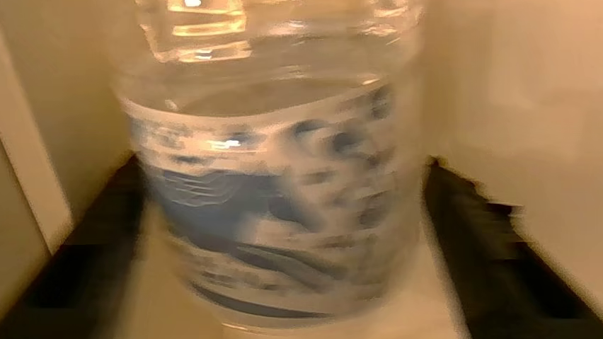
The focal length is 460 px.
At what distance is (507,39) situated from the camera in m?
0.134

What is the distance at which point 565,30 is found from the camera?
0.131 m

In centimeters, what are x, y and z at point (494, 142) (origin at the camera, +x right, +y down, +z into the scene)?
(5.8, -0.8, 14.8)

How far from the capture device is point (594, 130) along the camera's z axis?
5.69 inches

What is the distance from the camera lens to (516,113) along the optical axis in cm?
14.4

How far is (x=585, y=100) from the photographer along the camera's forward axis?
14.0 centimetres

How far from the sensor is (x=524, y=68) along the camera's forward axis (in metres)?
0.137

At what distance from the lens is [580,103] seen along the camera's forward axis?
5.56 inches

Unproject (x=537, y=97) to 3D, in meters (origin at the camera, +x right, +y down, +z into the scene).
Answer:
(0.067, -0.020, 0.141)

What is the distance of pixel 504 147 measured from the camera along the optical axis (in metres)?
0.148

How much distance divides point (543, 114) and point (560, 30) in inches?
0.95

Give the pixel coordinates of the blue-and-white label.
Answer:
(272,221)
